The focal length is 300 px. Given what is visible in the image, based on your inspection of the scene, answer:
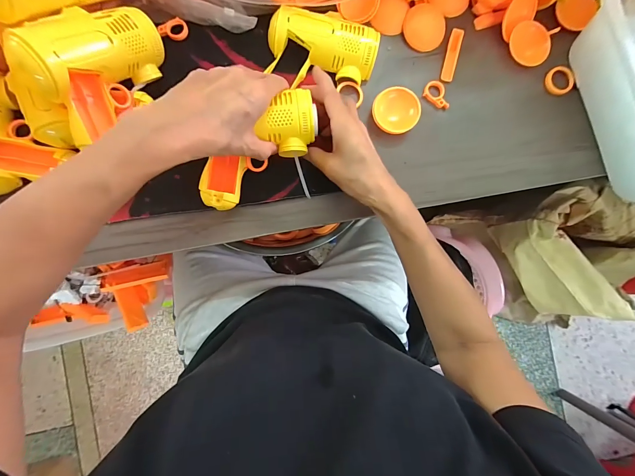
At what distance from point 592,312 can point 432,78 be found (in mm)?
682

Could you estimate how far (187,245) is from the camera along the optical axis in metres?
0.355

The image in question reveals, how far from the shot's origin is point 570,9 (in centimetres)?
37.1

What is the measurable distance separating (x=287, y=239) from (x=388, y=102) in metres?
0.305

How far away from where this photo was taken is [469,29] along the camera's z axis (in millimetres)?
384

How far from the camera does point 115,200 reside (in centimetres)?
22.0

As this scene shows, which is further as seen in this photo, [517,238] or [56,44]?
[517,238]

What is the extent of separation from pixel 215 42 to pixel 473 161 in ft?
1.154

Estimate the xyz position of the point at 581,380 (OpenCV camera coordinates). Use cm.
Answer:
(94.6, 51.1, 107.0)

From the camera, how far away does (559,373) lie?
106.4cm

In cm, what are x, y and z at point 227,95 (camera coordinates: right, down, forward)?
(-7.5, -11.9, 24.8)

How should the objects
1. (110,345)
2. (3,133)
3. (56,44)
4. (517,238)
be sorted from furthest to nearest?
(110,345)
(517,238)
(3,133)
(56,44)

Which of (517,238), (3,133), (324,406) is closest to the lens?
(324,406)

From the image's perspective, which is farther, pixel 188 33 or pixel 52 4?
pixel 188 33

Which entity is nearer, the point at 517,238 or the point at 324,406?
the point at 324,406

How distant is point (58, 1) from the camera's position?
0.264 m

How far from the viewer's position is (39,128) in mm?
302

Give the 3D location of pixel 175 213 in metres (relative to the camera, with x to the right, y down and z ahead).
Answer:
(-0.168, -0.029, 0.352)

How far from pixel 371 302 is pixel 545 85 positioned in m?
0.372

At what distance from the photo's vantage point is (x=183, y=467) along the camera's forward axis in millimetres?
175

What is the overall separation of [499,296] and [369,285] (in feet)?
1.227

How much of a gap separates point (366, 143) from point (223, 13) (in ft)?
0.785

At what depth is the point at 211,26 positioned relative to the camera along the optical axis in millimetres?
360
